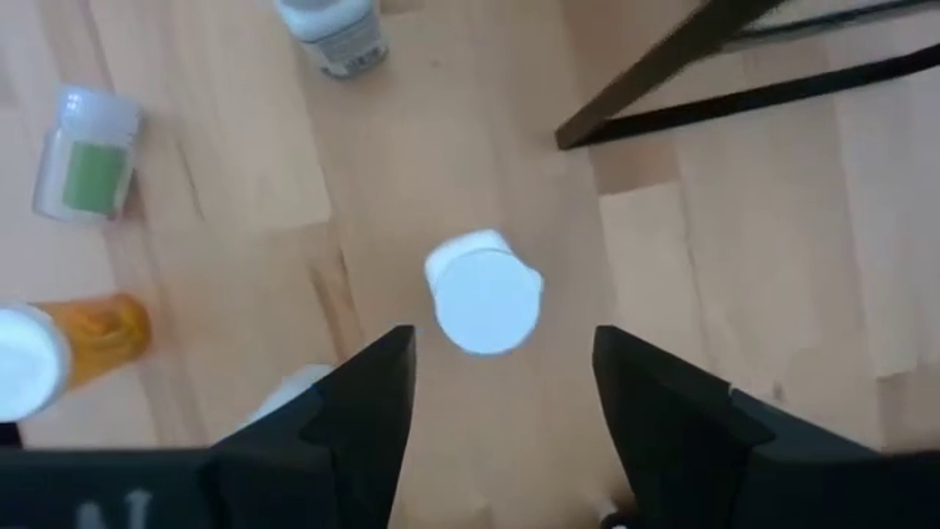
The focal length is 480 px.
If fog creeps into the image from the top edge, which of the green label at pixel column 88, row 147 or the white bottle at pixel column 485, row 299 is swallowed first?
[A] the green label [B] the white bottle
A
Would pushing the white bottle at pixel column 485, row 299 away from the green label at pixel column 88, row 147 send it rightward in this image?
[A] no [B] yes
B
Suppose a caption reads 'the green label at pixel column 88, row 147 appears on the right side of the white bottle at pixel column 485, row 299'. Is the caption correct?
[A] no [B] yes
A
